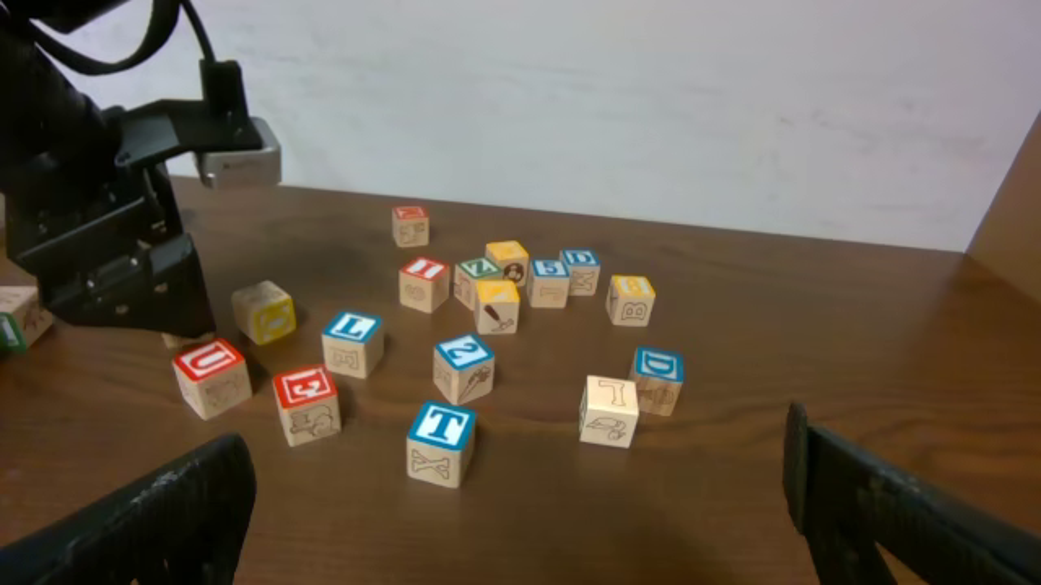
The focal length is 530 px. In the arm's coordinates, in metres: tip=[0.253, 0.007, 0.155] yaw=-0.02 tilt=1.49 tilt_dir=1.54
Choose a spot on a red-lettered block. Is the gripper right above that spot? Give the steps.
Red-lettered block: at (212, 372)
Where the gripper would land: below the picture
Offset right in the picture ≈ -0.164 m
Offset up in the picture ≈ 0.171 m
Picture right, in the arm's axes = (cos(yaw), sin(yaw)) = (cos(-0.02), sin(-0.02)) = (1.000, -0.020)
Picture up, in the arm's axes = (-sin(yaw), cos(yaw)) = (0.020, 1.000)
Move = offset right × picture right + offset up × picture up = -0.164 × (1.000, -0.020) + 0.171 × (0.020, 1.000) = (-0.161, 0.174) m
Goal = tip + move = (0.253, 0.007) + (-0.161, 0.174) = (0.092, 0.181) m
Distance to move = √((-0.161)² + 0.174²) = 0.237 m
Lined up (within 0.02 m)? 0.237 ≥ 0.02, so no
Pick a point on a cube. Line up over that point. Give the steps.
Cube: at (439, 444)
Where the gripper would land: below the picture
Offset right in the picture ≈ -0.030 m
Offset up in the picture ≈ 0.132 m
Picture right, in the arm's axes = (cos(yaw), sin(yaw)) = (cos(-0.02), sin(-0.02)) = (1.000, -0.020)
Picture up, in the arm's axes = (-sin(yaw), cos(yaw)) = (0.020, 1.000)
Move = offset right × picture right + offset up × picture up = -0.030 × (1.000, -0.020) + 0.132 × (0.020, 1.000) = (-0.027, 0.133) m
Goal = tip + move = (0.253, 0.007) + (-0.027, 0.133) = (0.226, 0.140) m
Distance to move = √((-0.027)² + 0.133²) = 0.136 m
Already lined up (within 0.02 m)? 0.136 ≥ 0.02, so no
